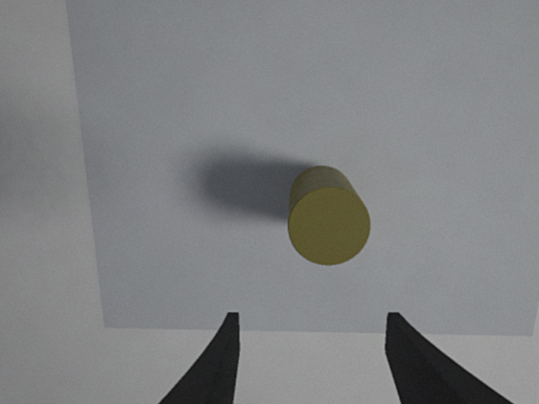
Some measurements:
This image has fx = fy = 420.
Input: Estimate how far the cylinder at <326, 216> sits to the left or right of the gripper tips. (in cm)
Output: 1.5 cm right
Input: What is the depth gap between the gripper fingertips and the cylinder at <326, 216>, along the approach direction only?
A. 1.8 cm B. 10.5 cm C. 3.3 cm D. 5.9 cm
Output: B. 10.5 cm
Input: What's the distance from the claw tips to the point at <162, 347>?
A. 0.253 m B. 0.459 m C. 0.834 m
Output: A. 0.253 m
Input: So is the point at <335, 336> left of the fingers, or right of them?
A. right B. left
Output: A. right
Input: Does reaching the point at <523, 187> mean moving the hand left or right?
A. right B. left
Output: A. right
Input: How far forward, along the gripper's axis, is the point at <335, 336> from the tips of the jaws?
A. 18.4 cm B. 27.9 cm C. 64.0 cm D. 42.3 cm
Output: A. 18.4 cm
